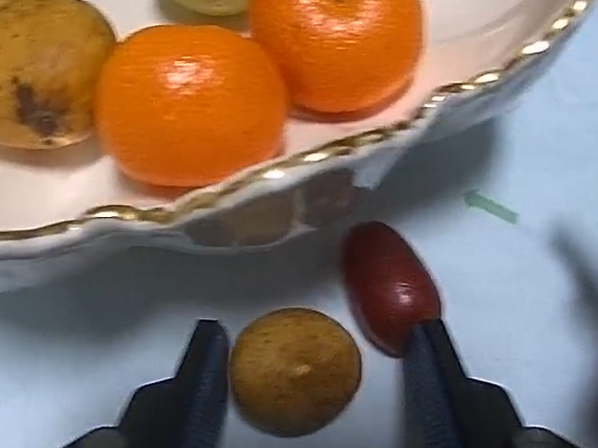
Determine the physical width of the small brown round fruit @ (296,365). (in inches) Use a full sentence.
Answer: Side to side, the width of the small brown round fruit @ (296,365) is about 1.0 in.
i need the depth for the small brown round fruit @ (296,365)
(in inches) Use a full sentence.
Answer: The picture puts the small brown round fruit @ (296,365) at a depth of 4.1 in.
